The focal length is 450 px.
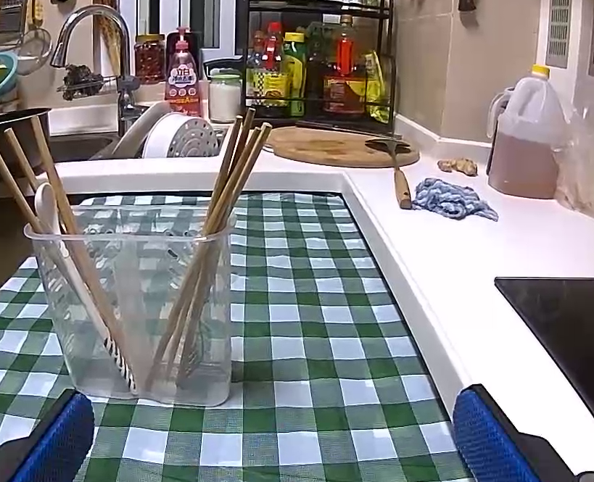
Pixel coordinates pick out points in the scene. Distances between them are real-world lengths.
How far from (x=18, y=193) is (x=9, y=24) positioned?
1265 mm

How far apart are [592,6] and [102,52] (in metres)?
1.310

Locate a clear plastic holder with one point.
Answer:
[135,304]

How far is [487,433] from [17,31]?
5.056ft

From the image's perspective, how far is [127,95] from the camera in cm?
110.9

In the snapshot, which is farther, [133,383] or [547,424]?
[133,383]

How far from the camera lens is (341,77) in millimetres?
1122

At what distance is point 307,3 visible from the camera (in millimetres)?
1077

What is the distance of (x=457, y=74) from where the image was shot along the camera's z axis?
83.4cm

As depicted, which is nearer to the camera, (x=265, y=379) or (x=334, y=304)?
(x=265, y=379)

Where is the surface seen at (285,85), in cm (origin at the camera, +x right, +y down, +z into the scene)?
(-2.7, -41.2, 112.6)

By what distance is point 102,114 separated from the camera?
4.059 feet

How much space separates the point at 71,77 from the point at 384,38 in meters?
0.871

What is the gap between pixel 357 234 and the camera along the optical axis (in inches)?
26.71

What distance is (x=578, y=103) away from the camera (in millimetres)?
726

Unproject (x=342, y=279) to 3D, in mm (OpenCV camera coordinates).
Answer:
(57, 47, 548)

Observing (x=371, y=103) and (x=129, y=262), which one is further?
(x=371, y=103)

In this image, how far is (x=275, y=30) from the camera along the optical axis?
1090mm
